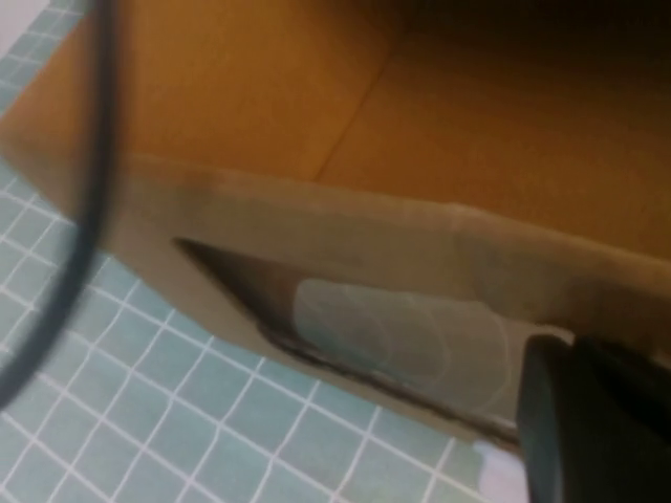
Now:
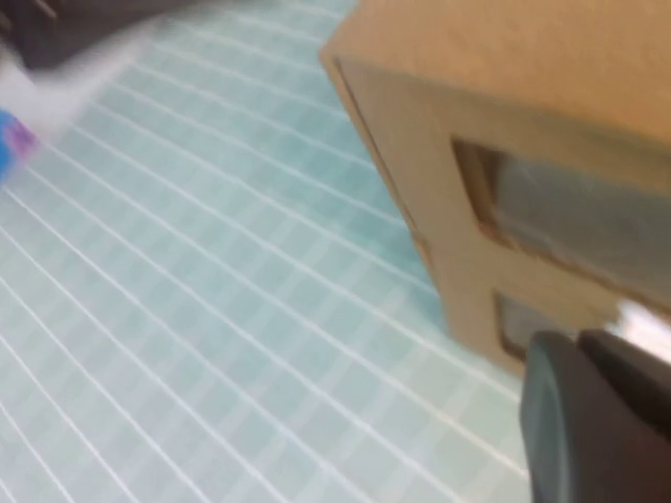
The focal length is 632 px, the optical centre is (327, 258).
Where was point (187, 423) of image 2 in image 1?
[111, 437]
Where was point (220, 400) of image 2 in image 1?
[147, 404]
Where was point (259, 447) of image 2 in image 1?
[196, 449]
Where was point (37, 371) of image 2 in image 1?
out of view
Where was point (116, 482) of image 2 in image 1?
out of view
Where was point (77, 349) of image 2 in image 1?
out of view
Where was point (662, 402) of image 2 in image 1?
on the gripper
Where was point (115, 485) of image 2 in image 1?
out of view
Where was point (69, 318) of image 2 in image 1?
out of view
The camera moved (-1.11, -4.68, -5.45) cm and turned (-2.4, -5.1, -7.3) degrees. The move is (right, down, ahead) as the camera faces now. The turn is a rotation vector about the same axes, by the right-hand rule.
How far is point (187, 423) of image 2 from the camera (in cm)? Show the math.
Match in image 1: (111, 437)
Lens distortion: small
Without the rotation = (111, 437) rotated by (2.4, 5.1, 7.3) degrees = (155, 380)
Shift in y = 380 - 423 = -43 px
Pixels from centre = 380 - 258 = 122 px
Depth = (focal length × move down - pixels from centre × move ahead) / shift = (632 × (-4.68) - 122 × (-5.45)) / (-43) = (-2957.76 - (-664.9)) / (-43) = -2292.86 / (-43) = 53.3 cm
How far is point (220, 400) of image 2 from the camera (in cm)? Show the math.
Match in image 1: (147, 404)
Lens distortion: small
Without the rotation = (147, 404) rotated by (2.4, 5.1, 7.3) degrees = (193, 354)
Shift in y = 354 - 400 = -46 px
Pixels from centre = 354 - 258 = 96 px
Depth = (focal length × move down - pixels from centre × move ahead) / shift = (632 × (-4.68) - 96 × (-5.45)) / (-46) = (-2957.76 - (-523.2)) / (-46) = -2434.56 / (-46) = 52.9 cm
